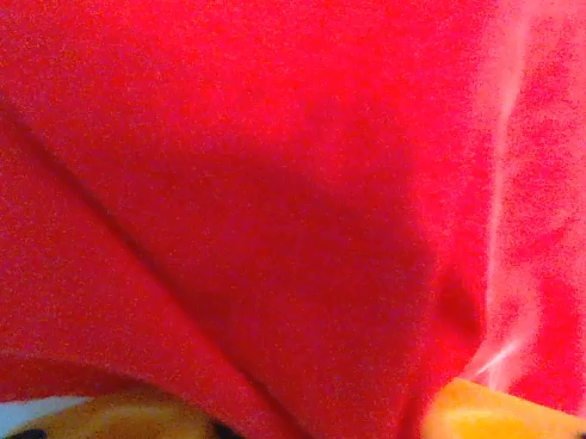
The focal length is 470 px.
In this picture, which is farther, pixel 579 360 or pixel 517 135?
pixel 579 360

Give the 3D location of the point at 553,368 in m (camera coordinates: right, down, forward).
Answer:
(0.067, 0.038, 0.118)

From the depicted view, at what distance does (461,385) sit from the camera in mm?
79

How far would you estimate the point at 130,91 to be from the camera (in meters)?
0.06

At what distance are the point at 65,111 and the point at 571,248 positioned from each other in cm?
11.0

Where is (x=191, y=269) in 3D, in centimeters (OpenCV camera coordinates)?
(-1.5, 0.7, 6.8)

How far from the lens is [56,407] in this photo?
3.07 inches

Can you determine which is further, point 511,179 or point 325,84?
point 511,179

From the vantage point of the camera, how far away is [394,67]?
7.3cm

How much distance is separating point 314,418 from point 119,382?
0.03m

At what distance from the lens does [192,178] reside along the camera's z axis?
0.220ft

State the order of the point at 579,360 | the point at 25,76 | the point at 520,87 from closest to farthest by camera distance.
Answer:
the point at 25,76, the point at 520,87, the point at 579,360

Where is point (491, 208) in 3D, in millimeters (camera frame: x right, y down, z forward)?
(38, -2, 90)

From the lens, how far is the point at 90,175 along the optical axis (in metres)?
0.07

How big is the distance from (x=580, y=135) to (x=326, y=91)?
67 millimetres

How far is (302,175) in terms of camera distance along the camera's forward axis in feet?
0.23

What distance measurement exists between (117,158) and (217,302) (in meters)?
0.03

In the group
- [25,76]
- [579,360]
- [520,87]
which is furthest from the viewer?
[579,360]

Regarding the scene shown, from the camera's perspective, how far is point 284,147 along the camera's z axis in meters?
0.07

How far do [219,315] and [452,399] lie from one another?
0.129ft

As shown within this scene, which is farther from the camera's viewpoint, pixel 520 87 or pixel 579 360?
pixel 579 360

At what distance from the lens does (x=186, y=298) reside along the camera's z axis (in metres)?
0.07
